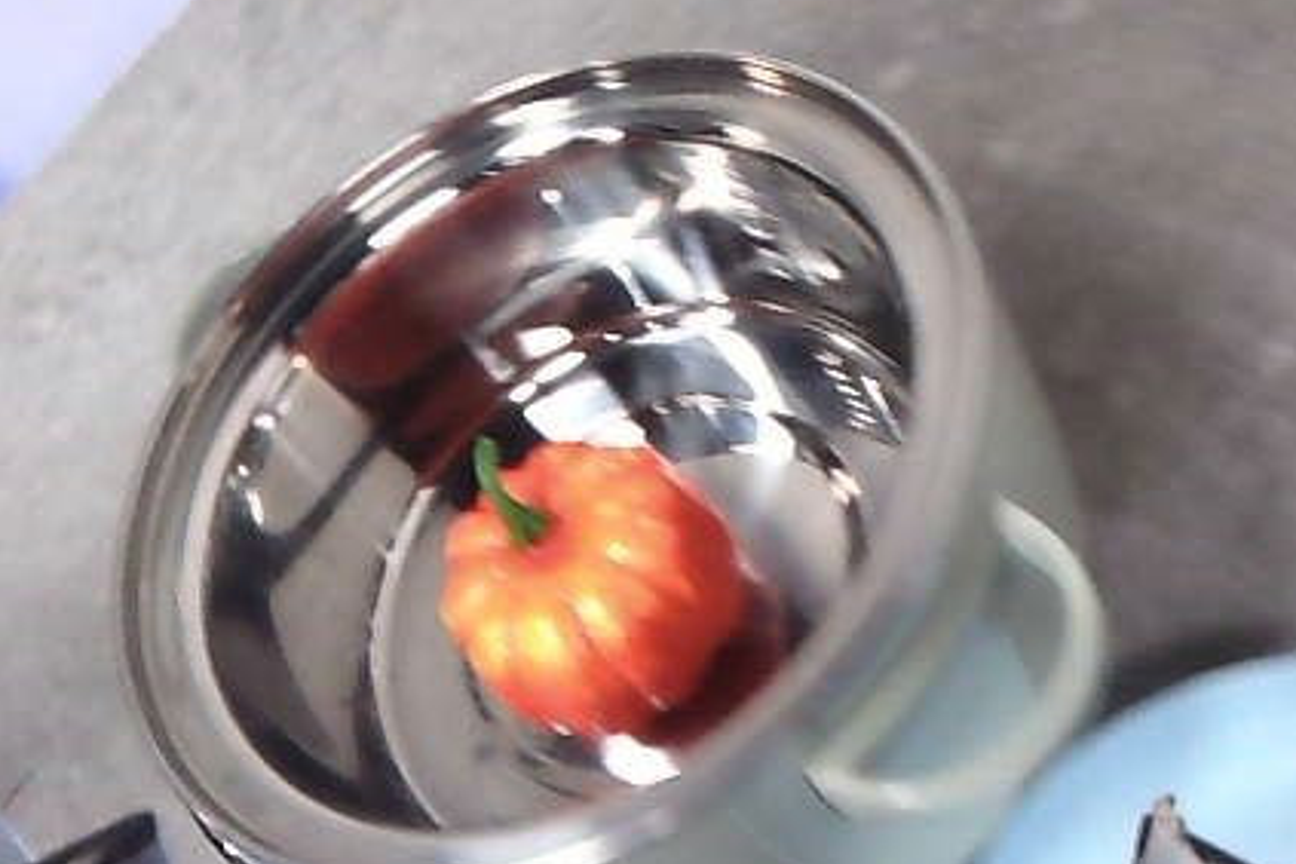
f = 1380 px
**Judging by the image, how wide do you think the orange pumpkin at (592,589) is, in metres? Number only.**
0.085

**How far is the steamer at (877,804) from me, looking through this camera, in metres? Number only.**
0.278

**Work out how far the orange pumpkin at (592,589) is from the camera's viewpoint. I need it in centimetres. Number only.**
35.0

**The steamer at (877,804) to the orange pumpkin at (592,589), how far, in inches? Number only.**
4.1

